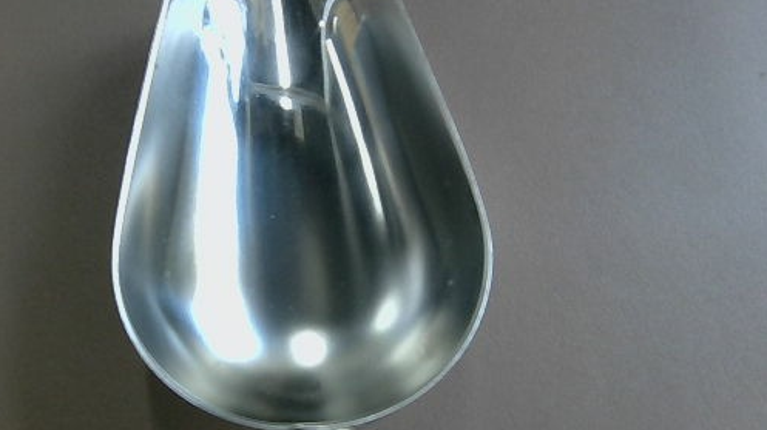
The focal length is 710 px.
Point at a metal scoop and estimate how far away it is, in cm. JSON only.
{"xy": [303, 236], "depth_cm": 20.8}
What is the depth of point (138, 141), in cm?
19.8
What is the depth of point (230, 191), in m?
0.21
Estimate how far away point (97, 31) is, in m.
0.24
